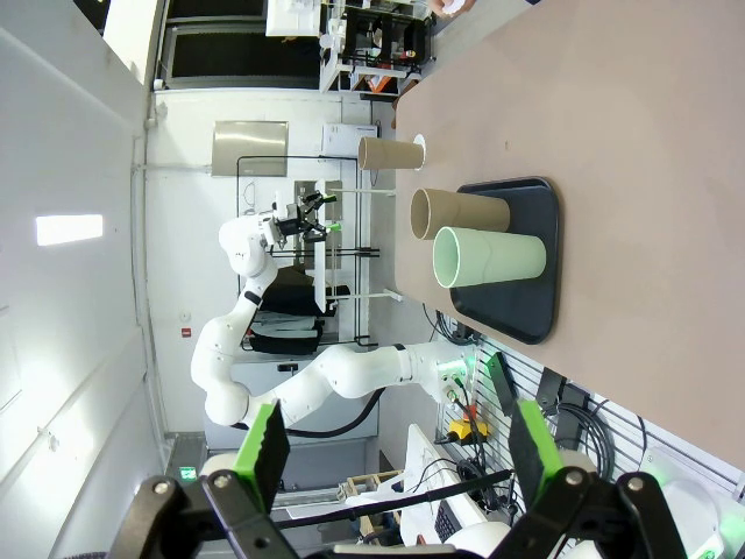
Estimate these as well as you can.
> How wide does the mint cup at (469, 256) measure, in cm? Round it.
about 7 cm
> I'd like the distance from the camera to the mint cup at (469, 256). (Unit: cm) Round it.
about 55 cm
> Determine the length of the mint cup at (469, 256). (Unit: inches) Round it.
about 7 in
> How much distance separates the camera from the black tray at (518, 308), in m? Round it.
about 0.68 m
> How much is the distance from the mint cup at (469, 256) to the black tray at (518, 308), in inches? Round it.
about 8 in
